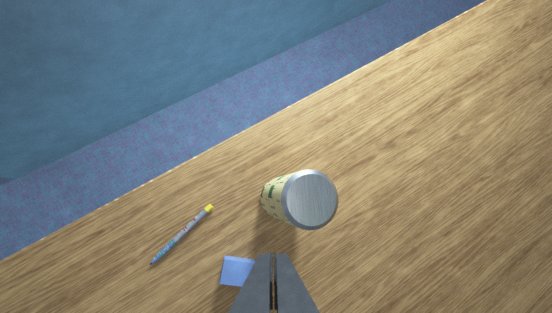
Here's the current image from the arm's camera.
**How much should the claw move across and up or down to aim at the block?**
4.4 cm to the left, 10.3 cm down

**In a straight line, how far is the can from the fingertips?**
About 8.0 cm

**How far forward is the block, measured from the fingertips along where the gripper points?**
About 14.1 cm

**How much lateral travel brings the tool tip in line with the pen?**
10.9 cm to the left

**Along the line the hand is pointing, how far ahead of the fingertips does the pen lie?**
About 15.7 cm

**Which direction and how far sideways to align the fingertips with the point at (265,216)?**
0.9 cm to the left

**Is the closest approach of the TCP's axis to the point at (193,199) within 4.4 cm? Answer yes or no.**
No

